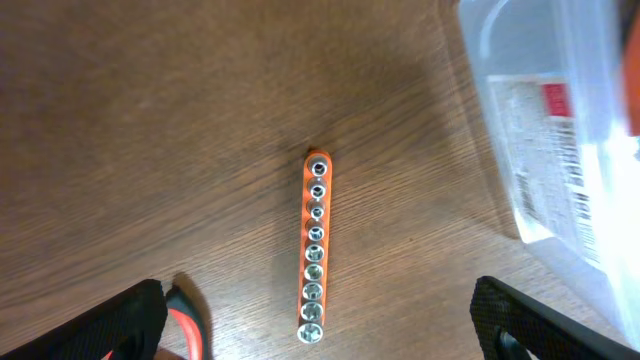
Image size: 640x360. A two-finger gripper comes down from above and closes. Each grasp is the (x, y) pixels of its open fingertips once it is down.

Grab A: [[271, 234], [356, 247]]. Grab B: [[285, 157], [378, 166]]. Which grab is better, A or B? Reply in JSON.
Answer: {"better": "A", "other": "off_balance"}

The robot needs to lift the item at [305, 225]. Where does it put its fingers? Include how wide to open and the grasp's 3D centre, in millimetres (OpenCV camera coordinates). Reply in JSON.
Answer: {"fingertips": [[283, 243], [345, 246]], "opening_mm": 39, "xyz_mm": [-5, 41, 205]}

